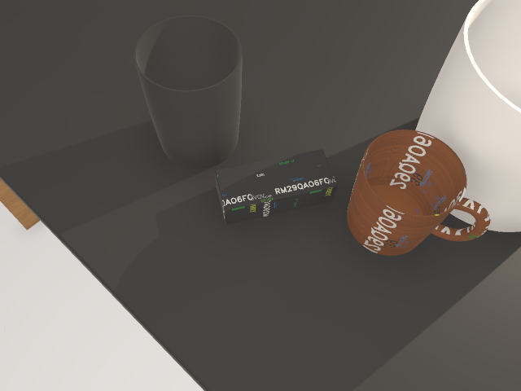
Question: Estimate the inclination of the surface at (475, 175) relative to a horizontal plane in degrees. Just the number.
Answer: 88

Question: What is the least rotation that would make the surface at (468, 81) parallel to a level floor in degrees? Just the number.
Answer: 90

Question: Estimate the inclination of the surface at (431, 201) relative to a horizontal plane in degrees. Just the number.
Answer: 86

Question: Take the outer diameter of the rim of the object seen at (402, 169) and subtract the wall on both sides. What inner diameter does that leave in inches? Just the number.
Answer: 2.8

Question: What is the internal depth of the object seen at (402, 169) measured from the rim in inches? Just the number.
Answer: 2.9

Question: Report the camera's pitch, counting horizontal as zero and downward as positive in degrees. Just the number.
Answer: 60

